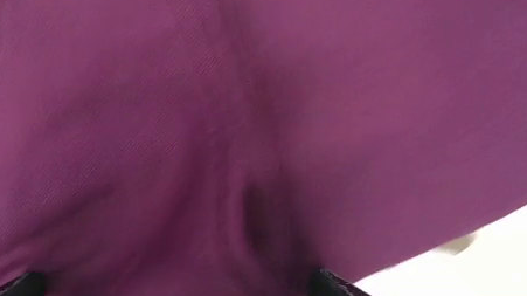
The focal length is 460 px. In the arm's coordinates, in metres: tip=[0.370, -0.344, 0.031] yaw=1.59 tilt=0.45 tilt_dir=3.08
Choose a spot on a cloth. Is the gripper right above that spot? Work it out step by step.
Cloth: pixel (168, 115)
Spot straight below the gripper: (176, 267)
Gap right in the picture ≈ -0.002 m
Gap up in the picture ≈ 0.051 m
Picture right, in the arm's axes = (cos(yaw), sin(yaw)) = (cos(1.59), sin(1.59)) = (-0.019, 1.000)
Picture up, in the arm's axes = (-sin(yaw), cos(yaw)) = (-1.000, -0.019)
Move = gap right × picture right + gap up × picture up = -0.002 × (-0.019, 1.000) + 0.051 × (-1.000, -0.019) = (-0.051, -0.003) m
Goal = tip + move = (0.370, -0.344) + (-0.051, -0.003) = (0.319, -0.347) m
Length of the move = √((-0.051)² + (-0.003)²) = 0.051 m
Lined up (within 0.02 m)? 0.051 ≥ 0.02, so no
